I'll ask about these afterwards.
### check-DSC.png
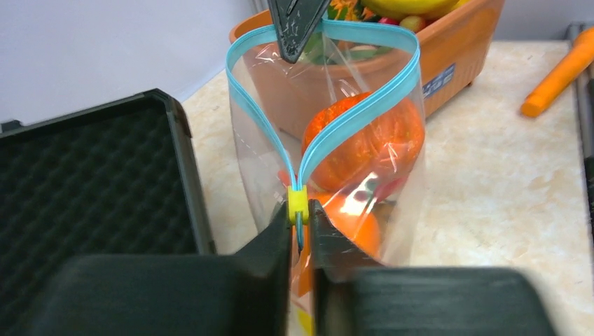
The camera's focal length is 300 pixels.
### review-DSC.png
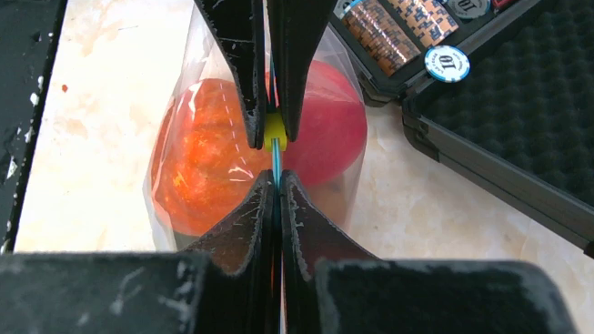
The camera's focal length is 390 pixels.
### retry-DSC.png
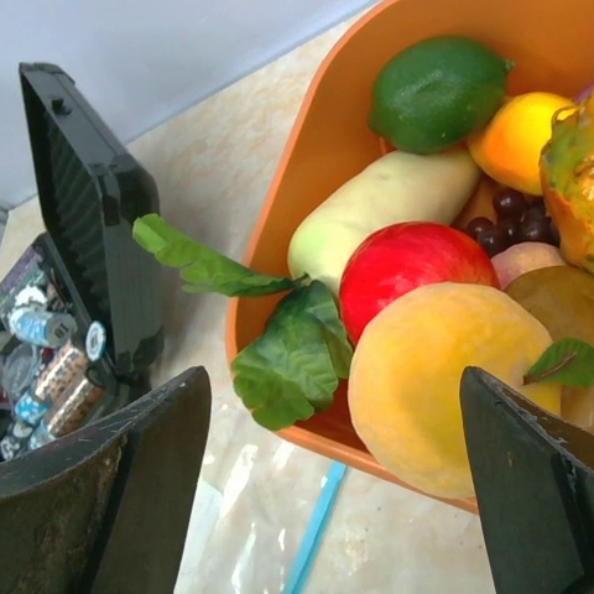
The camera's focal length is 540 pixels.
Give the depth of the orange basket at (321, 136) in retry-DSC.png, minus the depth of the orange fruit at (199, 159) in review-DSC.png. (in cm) 17 cm
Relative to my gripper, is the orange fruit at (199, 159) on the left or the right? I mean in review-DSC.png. left
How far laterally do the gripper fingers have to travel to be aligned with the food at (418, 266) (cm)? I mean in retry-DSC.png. 4 cm right
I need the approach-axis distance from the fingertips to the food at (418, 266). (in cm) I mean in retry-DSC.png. 9 cm
